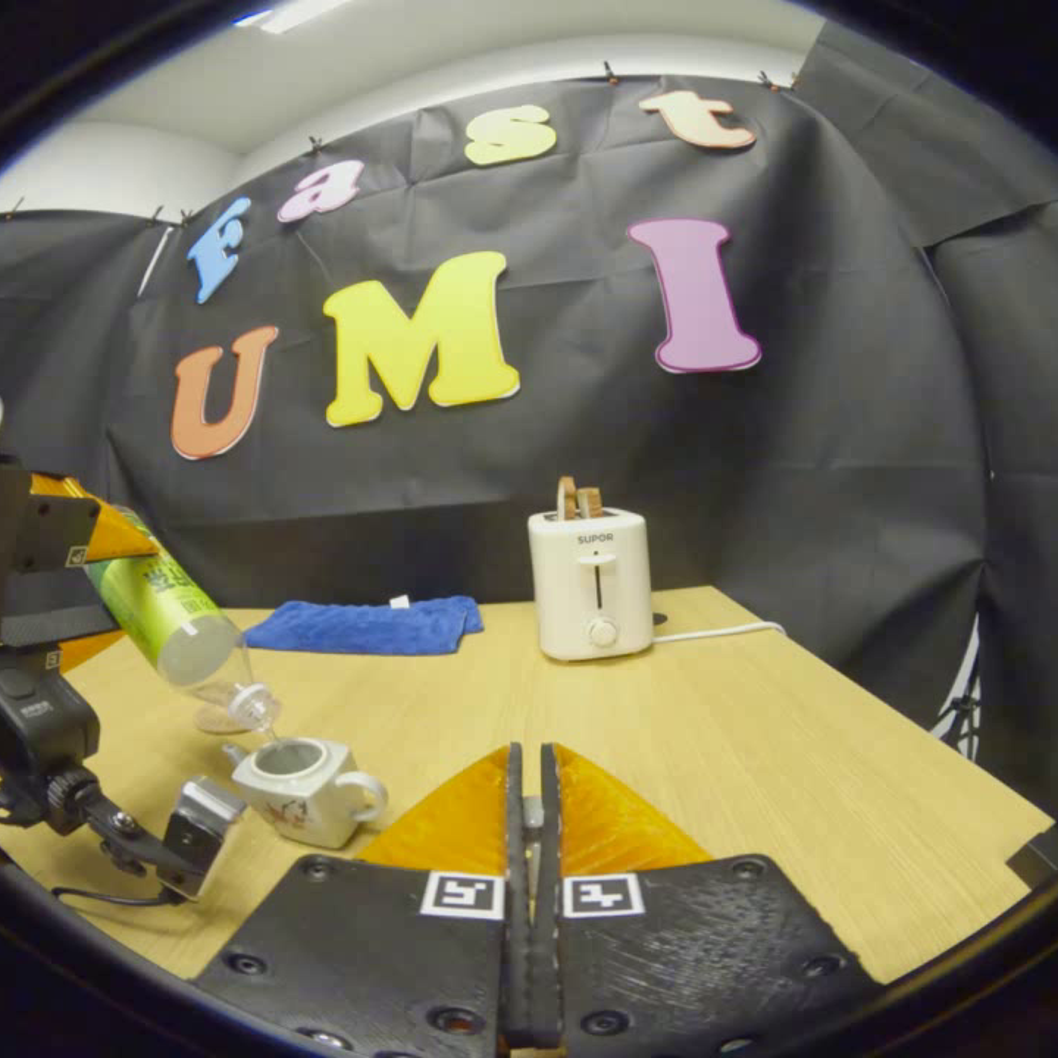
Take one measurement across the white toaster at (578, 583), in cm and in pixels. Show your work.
True span ≈ 12.0 cm
Edges: (534, 588), (648, 576)
Apparent span = sqrt((648 - 534)^2 + (588 - 576)^2) = 115 px
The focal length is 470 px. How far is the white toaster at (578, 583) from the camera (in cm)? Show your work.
Depth = focal length * true span / apparent span = 470 * 12.0 / 115 = 49.0 cm
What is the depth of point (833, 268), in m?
0.522
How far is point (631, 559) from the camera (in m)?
0.470
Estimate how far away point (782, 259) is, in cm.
54.6
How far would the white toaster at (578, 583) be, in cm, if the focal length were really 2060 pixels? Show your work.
Depth = focal length * true span / apparent span = 2060 * 12.0 / 115 = 215.0 cm
